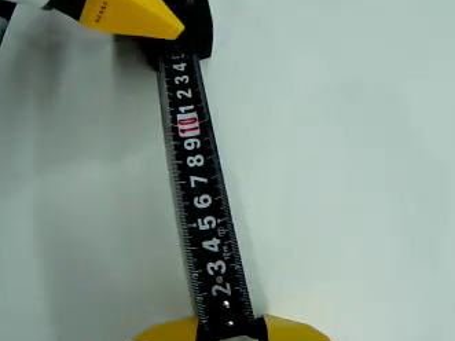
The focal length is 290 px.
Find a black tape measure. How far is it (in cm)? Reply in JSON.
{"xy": [220, 294], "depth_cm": 11.3}
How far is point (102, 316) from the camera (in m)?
0.13
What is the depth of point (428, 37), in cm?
16.9
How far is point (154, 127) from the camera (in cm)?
15.3
